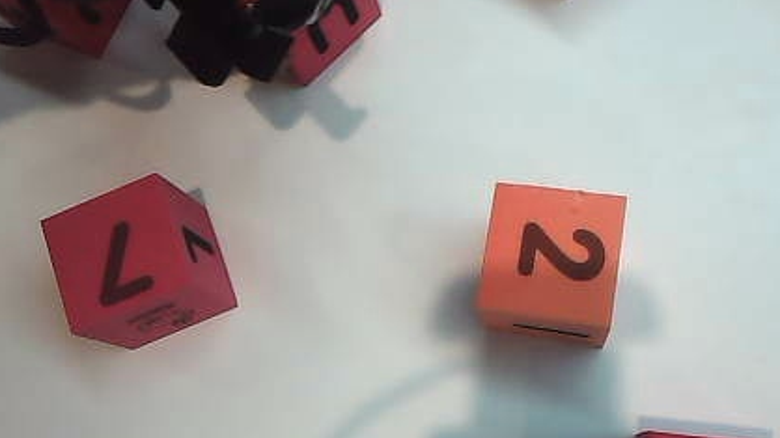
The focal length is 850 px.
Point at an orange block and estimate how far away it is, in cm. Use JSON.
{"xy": [553, 252], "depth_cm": 31.5}
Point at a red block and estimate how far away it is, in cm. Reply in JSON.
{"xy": [133, 252], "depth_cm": 33.4}
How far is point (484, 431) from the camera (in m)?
0.35
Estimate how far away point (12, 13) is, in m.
0.40
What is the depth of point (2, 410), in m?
0.38
